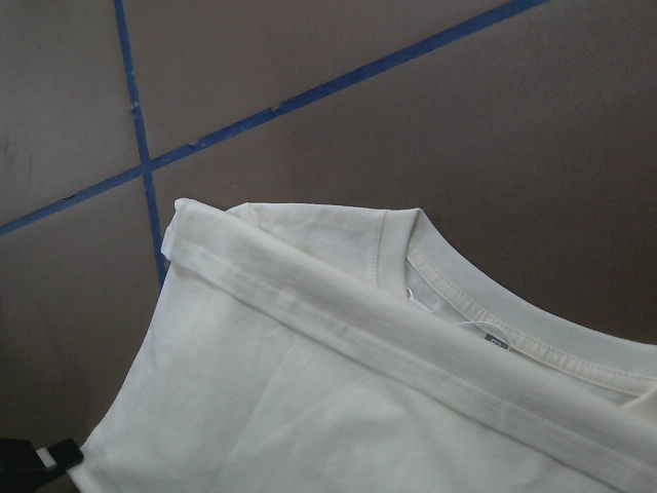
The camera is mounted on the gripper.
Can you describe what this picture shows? A partly folded white shirt lies on a brown tiled surface with blue lines, with a dark gripper tip at the lower left edge.
As seen in the photo, which lies farther from the camera: the surface at [74, 109] or the surface at [68, 454]? surface at [74, 109]
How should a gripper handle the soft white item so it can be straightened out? Pinch the fabric gently by an edge and pull it slowly so it unfolds without stretching.
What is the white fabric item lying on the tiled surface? A white shirt
what is distance between the surface at [74, 109] and the neckline at [481, 306]
(in centimeters) Digits only. 40.7
I want to know how far the surface at [275, 380] is from the surface at [547, 187]. (in centimeters) Digits only. 22.1
Camera-to-neckline at [481, 306] range (centimeters)? Digits only. 29.2
